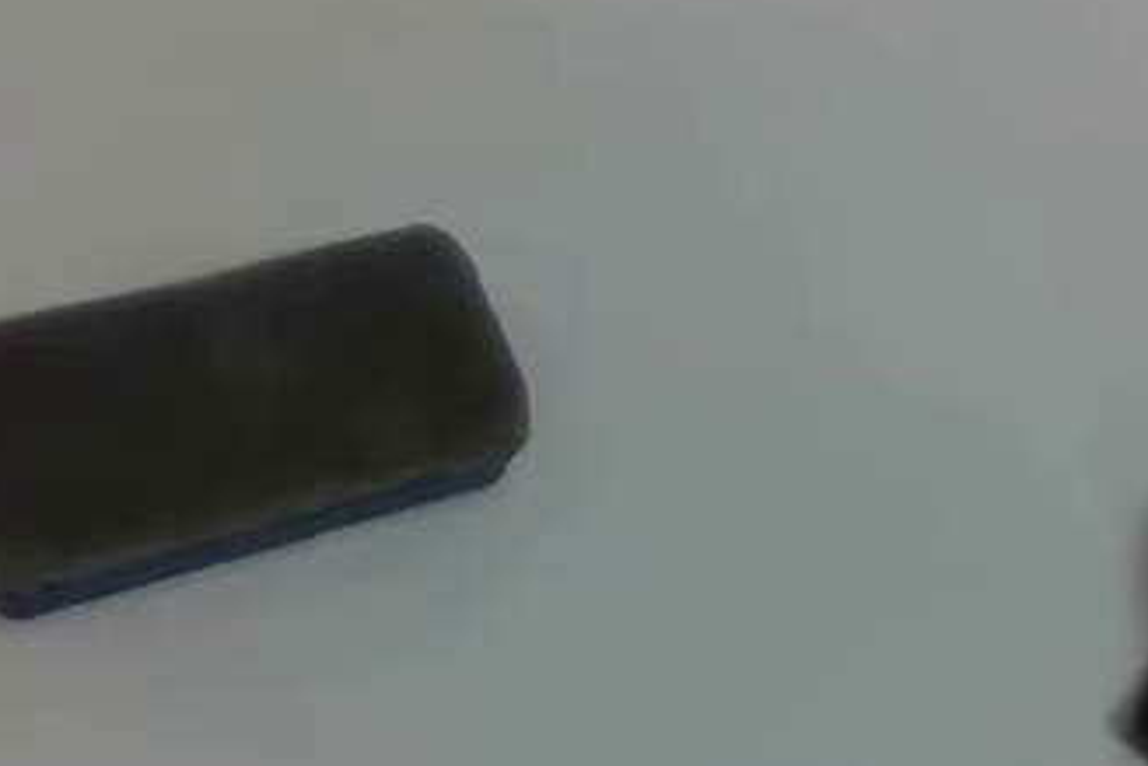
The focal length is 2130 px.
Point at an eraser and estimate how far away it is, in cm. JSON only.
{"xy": [222, 421], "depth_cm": 41.3}
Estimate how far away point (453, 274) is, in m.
0.443
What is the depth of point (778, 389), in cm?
48.2
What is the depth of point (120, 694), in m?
0.407
